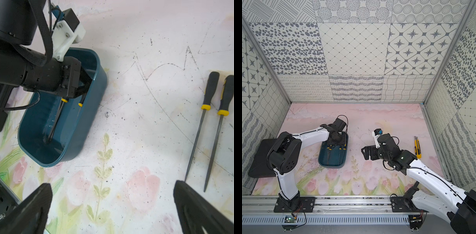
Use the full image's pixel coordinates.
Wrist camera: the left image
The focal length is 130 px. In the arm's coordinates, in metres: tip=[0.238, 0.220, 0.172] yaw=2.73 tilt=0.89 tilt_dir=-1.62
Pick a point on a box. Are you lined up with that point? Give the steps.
Box: pixel (88, 122)
Where the gripper would land if lowered vertically: (148, 176)
Gap right in the image ≈ -0.115 m
Gap up in the image ≈ 0.099 m
Image right, in the arm's axes = (cos(yaw), sin(yaw)) = (cos(2.73), sin(2.73)) = (-0.916, 0.400)
Image up, in the arm's axes = (-sin(yaw), cos(yaw)) = (-0.400, -0.916)
Move = gap right × image right + gap up × image up = -0.115 × (-0.916, 0.400) + 0.099 × (-0.400, -0.916) = (0.066, -0.137) m
Target = tip + move = (0.238, 0.220) + (0.066, -0.137) = (0.304, 0.083) m
Distance to move = √(0.066² + (-0.137)²) = 0.152 m
Lined up (within 0.02 m)? 0.152 ≥ 0.02, so no
